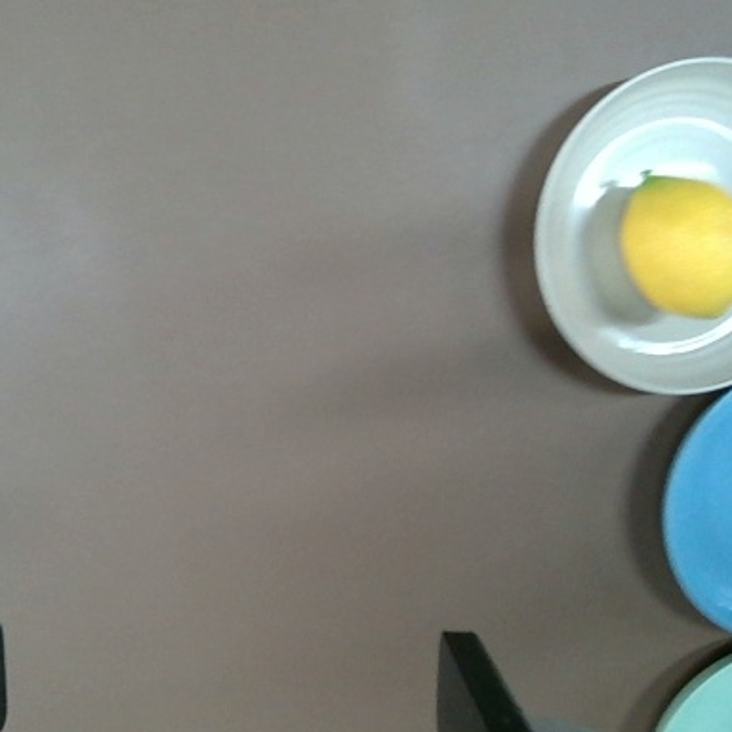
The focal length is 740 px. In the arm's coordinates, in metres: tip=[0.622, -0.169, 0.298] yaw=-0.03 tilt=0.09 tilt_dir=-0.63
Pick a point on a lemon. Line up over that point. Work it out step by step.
Lemon: at (689, 241)
Spot straight below the gripper: (216, 420)
Gap right in the picture ≈ 0.263 m
Gap up in the picture ≈ 0.104 m
Picture right, in the arm's axes = (cos(yaw), sin(yaw)) = (cos(-0.03), sin(-0.03)) = (1.000, -0.030)
Picture up, in the arm's axes = (-sin(yaw), cos(yaw)) = (0.030, 1.000)
Move = gap right * picture right + gap up * picture up = 0.263 * (1.000, -0.030) + 0.104 * (0.030, 1.000) = (0.266, 0.096) m
Target = tip + move = (0.622, -0.169) + (0.266, 0.096) = (0.888, -0.073) m
Length of the move = sqrt(0.266^2 + 0.096^2) = 0.283 m
Lined up already (within 0.02 m)? 0.283 >= 0.02, so no
